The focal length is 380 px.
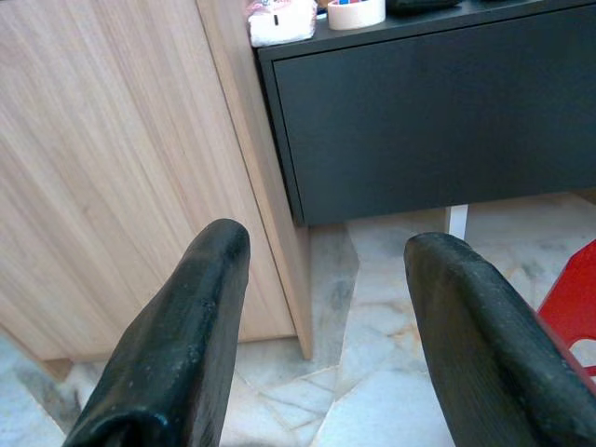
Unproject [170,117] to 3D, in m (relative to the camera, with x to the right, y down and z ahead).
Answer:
(-0.155, -0.125, 0.457)

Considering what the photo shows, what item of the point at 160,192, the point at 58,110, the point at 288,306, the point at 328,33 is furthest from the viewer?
the point at 288,306

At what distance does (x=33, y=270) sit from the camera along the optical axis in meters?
0.619

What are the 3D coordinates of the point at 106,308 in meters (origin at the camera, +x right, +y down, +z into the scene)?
(-0.346, 0.157, 0.677)

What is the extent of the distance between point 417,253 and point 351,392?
0.688m

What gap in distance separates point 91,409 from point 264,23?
59.7 cm

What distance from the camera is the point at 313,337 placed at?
0.815m

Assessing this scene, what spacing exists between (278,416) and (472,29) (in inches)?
28.41

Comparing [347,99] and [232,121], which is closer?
[232,121]

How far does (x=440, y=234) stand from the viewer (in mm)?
98

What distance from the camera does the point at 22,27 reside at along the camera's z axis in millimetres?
396

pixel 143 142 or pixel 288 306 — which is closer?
pixel 143 142

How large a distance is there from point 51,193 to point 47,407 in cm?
53.2

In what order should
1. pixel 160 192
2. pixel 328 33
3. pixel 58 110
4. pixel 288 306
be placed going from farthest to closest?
pixel 288 306
pixel 328 33
pixel 160 192
pixel 58 110

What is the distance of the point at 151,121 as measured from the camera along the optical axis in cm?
46.0

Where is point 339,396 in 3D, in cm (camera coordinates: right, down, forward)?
(7.6, 32.9, 70.6)

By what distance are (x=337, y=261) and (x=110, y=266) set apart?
0.554 metres

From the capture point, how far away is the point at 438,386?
85 millimetres

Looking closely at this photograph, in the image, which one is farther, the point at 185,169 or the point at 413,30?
the point at 413,30

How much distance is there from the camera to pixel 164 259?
602 mm

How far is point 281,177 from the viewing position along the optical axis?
69.5cm

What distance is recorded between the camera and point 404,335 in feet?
2.580
